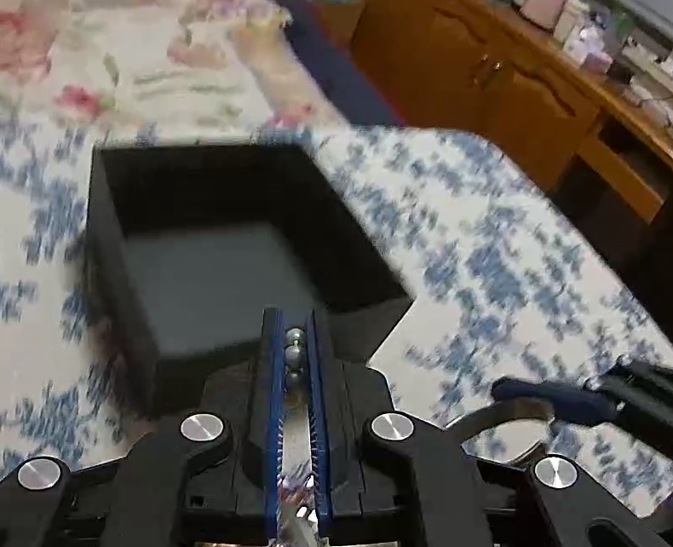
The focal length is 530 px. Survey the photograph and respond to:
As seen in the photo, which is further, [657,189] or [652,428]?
[657,189]

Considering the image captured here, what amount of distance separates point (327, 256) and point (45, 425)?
0.18m

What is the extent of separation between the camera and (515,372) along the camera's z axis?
0.33 metres

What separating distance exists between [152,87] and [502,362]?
82.9 cm

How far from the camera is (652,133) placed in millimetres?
1139

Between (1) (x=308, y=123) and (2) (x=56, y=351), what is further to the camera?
(1) (x=308, y=123)

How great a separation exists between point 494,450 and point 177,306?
7.55 inches

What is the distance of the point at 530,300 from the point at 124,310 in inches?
11.62

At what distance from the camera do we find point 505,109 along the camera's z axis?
145.9 cm

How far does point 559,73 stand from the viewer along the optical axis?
1.30 m

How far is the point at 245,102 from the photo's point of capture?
37.99 inches

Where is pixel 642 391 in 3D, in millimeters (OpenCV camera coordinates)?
(145, 61, 215)

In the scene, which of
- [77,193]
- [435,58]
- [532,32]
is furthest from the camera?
[435,58]

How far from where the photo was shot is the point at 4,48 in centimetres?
79.6

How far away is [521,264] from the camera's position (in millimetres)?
416

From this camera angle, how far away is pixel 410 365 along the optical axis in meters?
0.30

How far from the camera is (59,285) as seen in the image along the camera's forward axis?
242 millimetres

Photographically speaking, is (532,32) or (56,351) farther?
(532,32)

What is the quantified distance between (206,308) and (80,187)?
0.374 feet

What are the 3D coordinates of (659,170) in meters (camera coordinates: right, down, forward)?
(0.873, -0.239, 1.195)

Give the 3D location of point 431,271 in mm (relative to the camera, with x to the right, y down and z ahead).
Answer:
(67, -1, 365)

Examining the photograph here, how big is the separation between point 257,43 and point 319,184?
1026 millimetres

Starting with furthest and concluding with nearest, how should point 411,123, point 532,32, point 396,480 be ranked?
point 411,123 > point 532,32 > point 396,480
